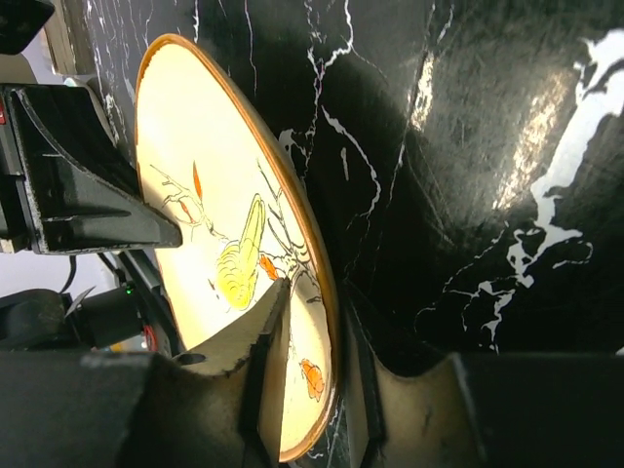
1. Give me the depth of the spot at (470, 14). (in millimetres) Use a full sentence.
The spot at (470, 14) lies at roughly 87 mm from the camera.
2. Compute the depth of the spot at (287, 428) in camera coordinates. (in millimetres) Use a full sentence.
Looking through the camera, the spot at (287, 428) is about 175 mm away.
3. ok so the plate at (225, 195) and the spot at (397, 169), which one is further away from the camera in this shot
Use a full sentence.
Between the plate at (225, 195) and the spot at (397, 169), the one lying at greater depth is the plate at (225, 195).
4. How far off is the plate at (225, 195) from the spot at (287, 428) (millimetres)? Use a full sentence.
A straight line from the spot at (287, 428) to the plate at (225, 195) would be 117 mm long.
